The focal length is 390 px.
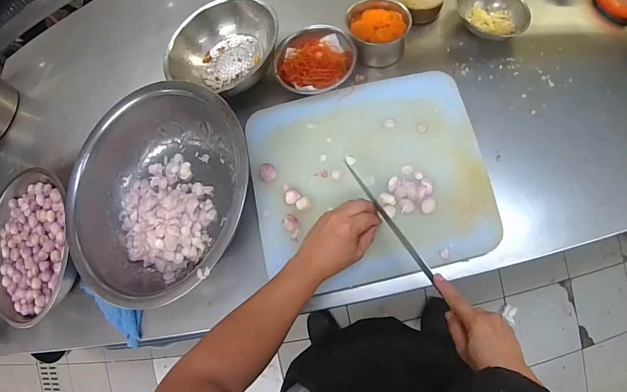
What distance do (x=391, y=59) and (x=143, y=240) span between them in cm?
57.8

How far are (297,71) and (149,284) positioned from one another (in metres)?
0.483

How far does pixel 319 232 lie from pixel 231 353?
21.0 cm

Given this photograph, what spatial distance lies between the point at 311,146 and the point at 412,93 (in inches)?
7.90

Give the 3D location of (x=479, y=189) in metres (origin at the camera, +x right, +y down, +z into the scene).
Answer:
(0.268, -0.014, 0.594)

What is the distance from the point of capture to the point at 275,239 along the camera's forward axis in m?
0.634

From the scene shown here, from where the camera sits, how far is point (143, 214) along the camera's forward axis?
687 mm

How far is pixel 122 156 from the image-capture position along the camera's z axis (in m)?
0.706

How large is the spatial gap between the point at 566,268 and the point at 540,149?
0.952 metres

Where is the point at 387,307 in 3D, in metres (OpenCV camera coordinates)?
(0.274, 0.417, 1.400)

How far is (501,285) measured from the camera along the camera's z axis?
1.328 meters

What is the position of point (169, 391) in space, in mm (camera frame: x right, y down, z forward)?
(-152, 191, 338)

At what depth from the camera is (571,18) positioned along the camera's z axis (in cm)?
70.2

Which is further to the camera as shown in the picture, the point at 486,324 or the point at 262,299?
the point at 262,299

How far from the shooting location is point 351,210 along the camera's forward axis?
0.546 meters

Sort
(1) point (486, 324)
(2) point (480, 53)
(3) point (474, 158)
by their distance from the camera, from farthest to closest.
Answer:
(2) point (480, 53)
(3) point (474, 158)
(1) point (486, 324)

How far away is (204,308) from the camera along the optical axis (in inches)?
25.96

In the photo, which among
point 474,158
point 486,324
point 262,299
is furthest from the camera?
point 474,158

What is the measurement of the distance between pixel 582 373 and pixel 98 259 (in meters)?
1.679

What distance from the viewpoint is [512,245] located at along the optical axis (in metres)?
0.590

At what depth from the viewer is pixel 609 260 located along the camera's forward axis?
1.261m

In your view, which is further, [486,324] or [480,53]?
[480,53]
